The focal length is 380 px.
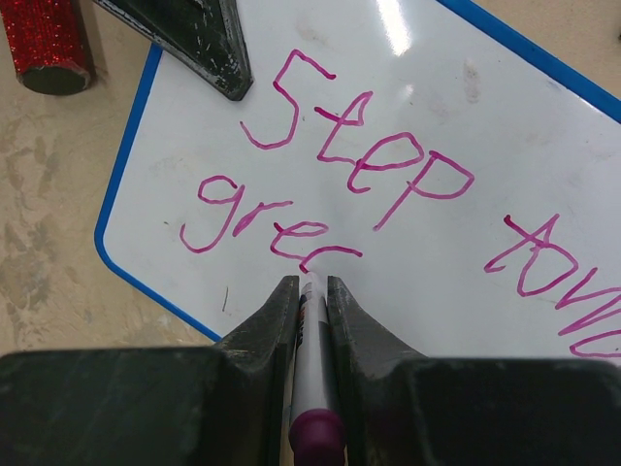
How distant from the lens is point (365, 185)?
170mm

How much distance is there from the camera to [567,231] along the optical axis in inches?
6.10

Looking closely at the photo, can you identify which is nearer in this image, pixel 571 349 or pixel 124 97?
pixel 571 349

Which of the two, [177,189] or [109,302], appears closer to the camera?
[177,189]

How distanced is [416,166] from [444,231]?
0.03 meters

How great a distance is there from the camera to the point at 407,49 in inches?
5.69

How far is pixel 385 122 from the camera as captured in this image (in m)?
0.16

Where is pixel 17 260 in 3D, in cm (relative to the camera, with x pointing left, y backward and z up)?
(20.8, -26.2, -1.5)

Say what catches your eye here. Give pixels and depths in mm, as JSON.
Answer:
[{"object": "board", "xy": [427, 116], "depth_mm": 152}, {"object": "white marker", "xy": [310, 359], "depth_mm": 93}]

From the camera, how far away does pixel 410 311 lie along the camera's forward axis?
0.616ft

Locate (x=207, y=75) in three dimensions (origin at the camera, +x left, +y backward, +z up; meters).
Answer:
(0.047, -0.162, 0.070)

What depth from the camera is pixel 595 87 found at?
0.437 ft

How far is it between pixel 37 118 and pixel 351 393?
303mm

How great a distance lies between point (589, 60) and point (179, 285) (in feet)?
0.94

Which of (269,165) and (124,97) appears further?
(124,97)

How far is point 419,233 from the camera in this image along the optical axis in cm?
17.1

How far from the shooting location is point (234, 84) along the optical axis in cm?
16.2

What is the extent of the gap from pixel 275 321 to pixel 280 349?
19 millimetres
